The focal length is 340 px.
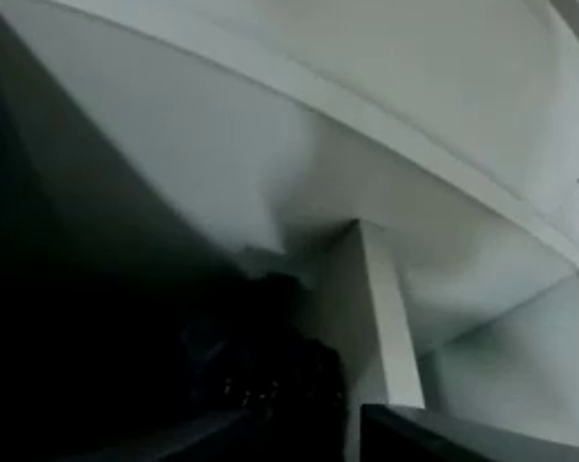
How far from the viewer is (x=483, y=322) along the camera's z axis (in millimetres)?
287

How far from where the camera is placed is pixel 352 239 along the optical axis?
173 mm

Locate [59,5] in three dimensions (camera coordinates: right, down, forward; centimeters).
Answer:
(-7.1, -6.9, 8.3)

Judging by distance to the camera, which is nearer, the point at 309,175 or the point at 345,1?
the point at 345,1

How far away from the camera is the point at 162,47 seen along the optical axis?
0.332 ft

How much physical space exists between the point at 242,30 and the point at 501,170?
145 millimetres

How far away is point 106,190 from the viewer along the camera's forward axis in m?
0.146

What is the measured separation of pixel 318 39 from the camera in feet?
0.376

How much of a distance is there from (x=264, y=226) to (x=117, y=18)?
11.2 centimetres

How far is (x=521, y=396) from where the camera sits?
236 millimetres

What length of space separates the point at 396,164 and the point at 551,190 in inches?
4.46

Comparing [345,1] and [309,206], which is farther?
[309,206]

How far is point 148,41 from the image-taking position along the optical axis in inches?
3.87

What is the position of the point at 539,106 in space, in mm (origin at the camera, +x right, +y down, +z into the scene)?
(127, -67, 142)

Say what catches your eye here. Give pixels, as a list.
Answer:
- umbrella [271,353]

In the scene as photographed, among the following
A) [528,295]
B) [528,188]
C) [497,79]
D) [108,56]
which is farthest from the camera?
[528,295]

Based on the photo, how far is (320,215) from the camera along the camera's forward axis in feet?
0.558

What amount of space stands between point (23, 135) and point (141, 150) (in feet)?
0.164
